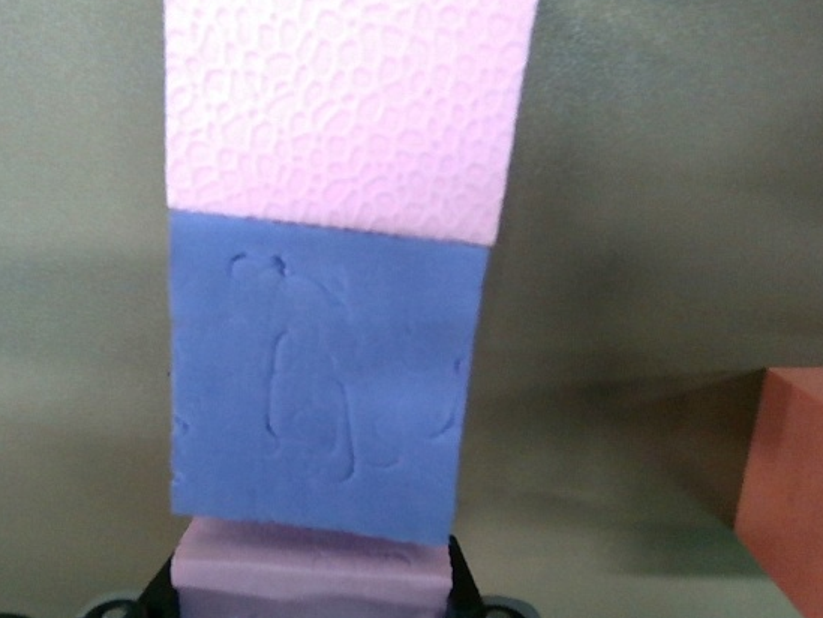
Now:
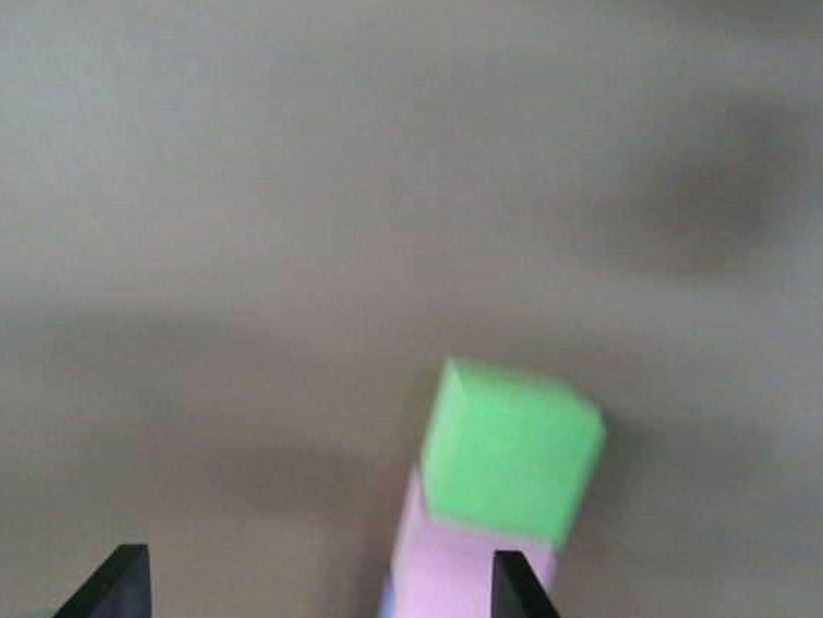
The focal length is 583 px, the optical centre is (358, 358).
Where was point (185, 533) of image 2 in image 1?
out of view
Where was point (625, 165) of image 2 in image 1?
out of view
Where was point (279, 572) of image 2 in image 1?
[42, 152]
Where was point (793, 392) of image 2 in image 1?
out of view
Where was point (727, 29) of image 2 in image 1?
out of view
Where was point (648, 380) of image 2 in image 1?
out of view
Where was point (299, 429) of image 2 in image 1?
out of view
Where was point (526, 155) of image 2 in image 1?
out of view
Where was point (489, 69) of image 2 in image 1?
out of view
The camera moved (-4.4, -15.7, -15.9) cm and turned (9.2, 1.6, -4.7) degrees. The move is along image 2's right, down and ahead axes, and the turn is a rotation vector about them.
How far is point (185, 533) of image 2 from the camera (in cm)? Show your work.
Same point in image 1: out of view, so can't triangulate
Estimated depth ≈ 32.2 cm
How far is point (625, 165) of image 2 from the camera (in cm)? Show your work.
Same point in image 1: out of view, so can't triangulate
Estimated depth ≈ 27.3 cm
